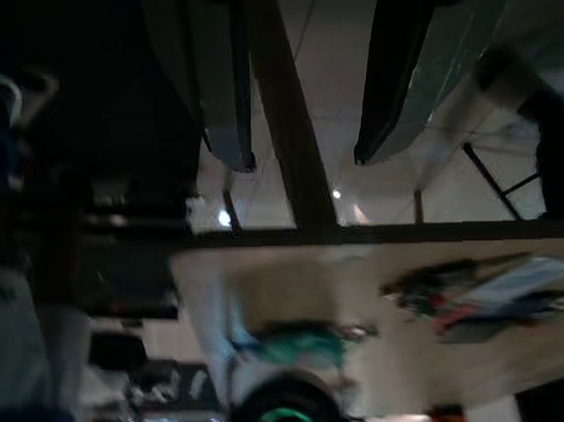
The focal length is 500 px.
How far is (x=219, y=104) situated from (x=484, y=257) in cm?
37.7

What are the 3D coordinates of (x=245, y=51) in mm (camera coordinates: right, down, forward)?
(-5, -23, 72)

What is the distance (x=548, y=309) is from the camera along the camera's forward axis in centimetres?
55.1

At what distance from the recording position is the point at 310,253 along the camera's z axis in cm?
37.2

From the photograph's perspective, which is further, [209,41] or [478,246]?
[478,246]

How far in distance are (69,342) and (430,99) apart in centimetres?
117.4

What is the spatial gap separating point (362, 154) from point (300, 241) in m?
0.255

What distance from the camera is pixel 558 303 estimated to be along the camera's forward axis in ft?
1.765

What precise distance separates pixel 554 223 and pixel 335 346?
0.248m

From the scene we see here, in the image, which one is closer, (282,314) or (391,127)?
(391,127)

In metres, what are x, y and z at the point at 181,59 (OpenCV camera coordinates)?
(-0.015, -0.022, 0.072)

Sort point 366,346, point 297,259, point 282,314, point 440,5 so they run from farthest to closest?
point 366,346, point 282,314, point 297,259, point 440,5

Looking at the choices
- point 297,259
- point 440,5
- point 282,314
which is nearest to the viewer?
point 440,5

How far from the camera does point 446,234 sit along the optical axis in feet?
1.260

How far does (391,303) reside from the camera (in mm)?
497

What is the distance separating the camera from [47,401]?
3.139 ft

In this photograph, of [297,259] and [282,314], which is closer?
[297,259]

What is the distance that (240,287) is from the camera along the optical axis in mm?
418

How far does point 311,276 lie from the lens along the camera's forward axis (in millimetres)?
413

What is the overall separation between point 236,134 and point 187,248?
0.269 metres

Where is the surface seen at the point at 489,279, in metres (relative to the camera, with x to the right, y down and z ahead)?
(0.184, 0.061, 0.454)

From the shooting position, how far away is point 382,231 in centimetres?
37.8
